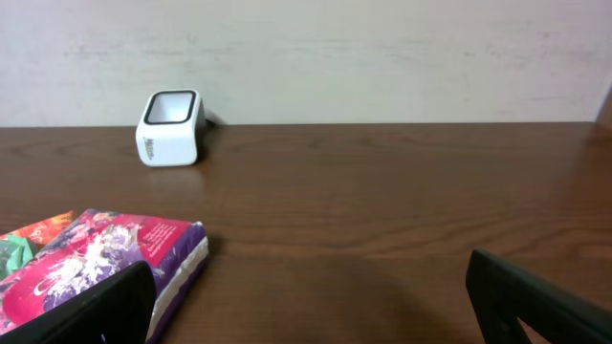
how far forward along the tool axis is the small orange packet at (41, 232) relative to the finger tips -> 184 mm
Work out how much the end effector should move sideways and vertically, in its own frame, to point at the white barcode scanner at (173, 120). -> left: 201 mm and down: 56 mm
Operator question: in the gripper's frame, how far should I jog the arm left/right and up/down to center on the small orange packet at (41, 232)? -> left: 267 mm and down: 115 mm
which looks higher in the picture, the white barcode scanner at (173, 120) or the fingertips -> the white barcode scanner at (173, 120)
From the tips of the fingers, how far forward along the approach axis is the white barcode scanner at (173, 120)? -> 389 mm
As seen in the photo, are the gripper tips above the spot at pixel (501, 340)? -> yes
